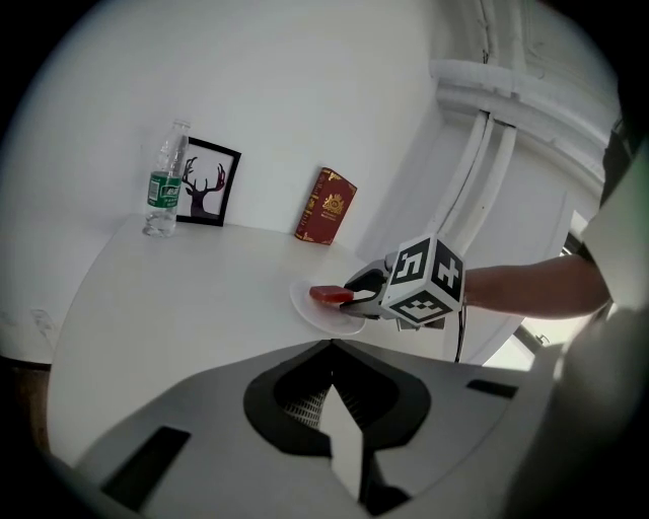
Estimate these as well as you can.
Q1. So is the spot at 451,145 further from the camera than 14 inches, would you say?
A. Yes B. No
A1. A. Yes

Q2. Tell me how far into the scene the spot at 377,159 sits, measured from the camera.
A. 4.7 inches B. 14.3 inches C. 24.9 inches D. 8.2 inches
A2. C. 24.9 inches

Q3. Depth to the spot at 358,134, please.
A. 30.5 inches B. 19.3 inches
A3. B. 19.3 inches

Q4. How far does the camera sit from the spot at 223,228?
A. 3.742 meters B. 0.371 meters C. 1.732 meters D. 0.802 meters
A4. B. 0.371 meters

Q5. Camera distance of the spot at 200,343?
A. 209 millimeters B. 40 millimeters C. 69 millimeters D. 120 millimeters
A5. D. 120 millimeters

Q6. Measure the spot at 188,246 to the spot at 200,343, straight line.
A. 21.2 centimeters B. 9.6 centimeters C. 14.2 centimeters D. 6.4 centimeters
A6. A. 21.2 centimeters

